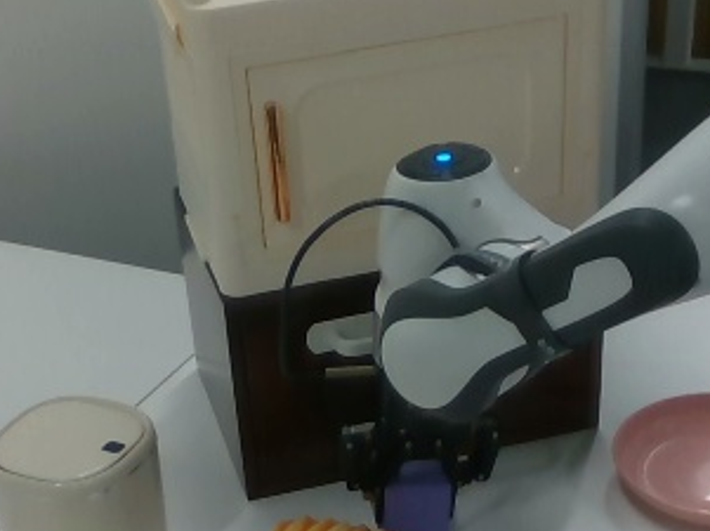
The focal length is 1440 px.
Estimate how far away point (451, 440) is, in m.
1.191
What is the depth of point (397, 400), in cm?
113.7
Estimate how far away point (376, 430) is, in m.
1.179
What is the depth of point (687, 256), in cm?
81.8
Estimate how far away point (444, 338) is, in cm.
93.5
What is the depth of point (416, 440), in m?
1.187
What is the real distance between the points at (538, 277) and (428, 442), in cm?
33.5
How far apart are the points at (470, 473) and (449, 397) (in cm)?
28.0
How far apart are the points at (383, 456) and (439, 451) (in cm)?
5.3
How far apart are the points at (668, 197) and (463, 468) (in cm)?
44.9
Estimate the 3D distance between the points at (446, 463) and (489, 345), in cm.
29.5
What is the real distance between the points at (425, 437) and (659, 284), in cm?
38.4
